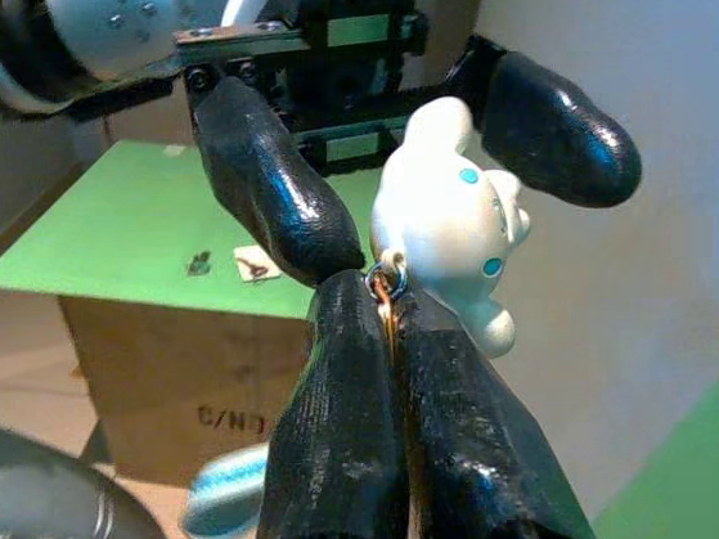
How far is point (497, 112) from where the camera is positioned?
150 mm

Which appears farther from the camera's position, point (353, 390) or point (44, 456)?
point (44, 456)

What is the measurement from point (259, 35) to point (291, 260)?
7.2cm

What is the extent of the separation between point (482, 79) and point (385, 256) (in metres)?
0.083

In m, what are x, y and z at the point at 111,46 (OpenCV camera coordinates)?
(-0.099, -0.089, 0.203)

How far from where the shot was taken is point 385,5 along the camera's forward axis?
142 mm

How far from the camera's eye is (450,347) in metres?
0.074

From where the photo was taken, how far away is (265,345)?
0.692 meters

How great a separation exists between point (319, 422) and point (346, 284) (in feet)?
0.116

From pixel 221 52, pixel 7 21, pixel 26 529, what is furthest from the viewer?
pixel 26 529

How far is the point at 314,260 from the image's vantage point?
9.6 cm

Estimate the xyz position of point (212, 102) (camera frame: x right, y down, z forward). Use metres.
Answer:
(-0.035, -0.040, 0.124)

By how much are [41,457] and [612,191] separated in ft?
1.298

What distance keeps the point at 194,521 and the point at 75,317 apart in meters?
0.714

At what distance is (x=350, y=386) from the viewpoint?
0.065 meters

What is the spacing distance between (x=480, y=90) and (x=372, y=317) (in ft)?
0.324

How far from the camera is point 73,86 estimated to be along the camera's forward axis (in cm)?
21.8

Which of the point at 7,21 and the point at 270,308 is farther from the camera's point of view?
the point at 270,308

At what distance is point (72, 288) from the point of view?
26.01 inches

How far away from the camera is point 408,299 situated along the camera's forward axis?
9.4 cm

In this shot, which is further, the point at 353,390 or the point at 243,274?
the point at 243,274

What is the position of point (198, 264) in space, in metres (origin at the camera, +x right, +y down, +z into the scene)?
(-0.225, -0.008, 0.719)

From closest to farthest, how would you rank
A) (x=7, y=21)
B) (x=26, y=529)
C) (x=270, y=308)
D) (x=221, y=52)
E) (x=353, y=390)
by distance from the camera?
(x=353, y=390) < (x=221, y=52) < (x=7, y=21) < (x=26, y=529) < (x=270, y=308)
